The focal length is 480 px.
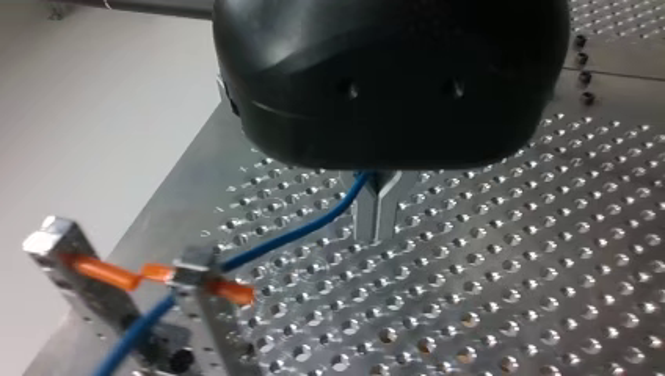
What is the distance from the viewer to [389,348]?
24.3cm

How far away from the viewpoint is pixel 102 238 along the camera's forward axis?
124.0 cm

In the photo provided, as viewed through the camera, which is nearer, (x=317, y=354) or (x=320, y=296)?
(x=317, y=354)

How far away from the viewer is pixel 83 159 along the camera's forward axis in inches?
56.18

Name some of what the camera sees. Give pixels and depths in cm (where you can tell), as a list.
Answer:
- orange clip (110,271): 8.1 cm
- blue cable (290,238)

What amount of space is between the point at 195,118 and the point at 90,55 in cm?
59.8

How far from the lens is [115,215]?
4.225 ft

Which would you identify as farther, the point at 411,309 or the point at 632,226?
the point at 632,226

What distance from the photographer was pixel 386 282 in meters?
0.269

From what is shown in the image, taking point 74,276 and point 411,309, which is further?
point 411,309

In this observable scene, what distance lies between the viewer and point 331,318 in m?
0.254

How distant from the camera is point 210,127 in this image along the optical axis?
369mm

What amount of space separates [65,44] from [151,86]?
19.56 inches

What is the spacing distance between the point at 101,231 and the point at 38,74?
82.9 centimetres

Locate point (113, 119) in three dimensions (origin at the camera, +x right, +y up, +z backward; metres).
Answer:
(-0.718, 0.266, -1.533)

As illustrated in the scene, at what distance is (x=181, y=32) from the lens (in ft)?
6.077

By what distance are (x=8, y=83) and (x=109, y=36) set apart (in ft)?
1.295

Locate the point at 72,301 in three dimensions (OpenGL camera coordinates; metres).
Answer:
(-0.050, -0.019, -0.090)
